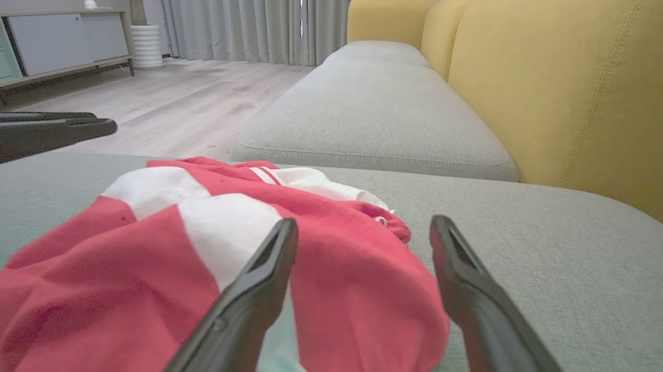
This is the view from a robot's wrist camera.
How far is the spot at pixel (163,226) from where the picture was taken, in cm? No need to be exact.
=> 13 centimeters.
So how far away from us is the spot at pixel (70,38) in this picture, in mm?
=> 2224 millimeters.
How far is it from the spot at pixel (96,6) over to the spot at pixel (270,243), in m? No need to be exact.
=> 3.44 meters.
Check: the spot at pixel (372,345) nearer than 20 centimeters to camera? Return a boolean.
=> True
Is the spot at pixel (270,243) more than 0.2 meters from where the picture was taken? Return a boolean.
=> False
